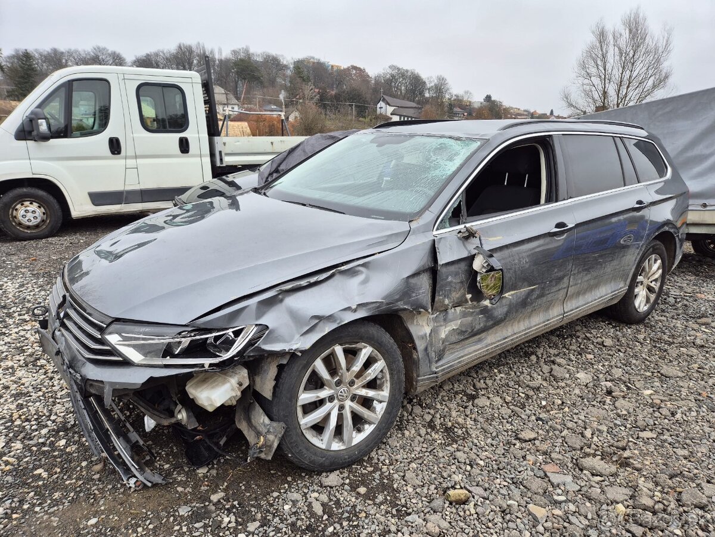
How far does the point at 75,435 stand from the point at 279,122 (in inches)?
537

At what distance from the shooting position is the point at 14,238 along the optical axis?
6785 mm

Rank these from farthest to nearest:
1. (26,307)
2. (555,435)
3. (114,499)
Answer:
(26,307)
(555,435)
(114,499)

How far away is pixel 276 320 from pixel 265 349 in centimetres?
13

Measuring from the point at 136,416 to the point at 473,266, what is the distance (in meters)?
2.09

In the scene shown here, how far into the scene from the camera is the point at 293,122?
75.8ft

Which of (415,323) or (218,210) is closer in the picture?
(415,323)

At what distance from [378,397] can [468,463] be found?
63 cm

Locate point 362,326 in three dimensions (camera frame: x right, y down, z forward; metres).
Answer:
(0.02, 0.28, 2.35)

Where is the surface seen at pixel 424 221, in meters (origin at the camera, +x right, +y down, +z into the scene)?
(0.36, -0.25, 2.59)

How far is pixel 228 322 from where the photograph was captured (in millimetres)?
2008

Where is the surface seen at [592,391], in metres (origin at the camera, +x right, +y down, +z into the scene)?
(1.63, 0.85, 3.34)

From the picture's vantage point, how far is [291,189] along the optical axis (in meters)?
3.36

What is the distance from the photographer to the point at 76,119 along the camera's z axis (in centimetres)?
667

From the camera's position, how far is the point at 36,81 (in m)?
40.2

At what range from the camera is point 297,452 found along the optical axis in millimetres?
2258

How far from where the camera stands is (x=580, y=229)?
333cm

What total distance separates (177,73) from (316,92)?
29.6 meters

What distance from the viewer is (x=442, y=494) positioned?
2367 millimetres

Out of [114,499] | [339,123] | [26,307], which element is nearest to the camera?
[114,499]

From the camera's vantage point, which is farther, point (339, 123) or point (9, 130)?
point (339, 123)

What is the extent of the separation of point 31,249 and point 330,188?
206 inches

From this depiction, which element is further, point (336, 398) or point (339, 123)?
point (339, 123)
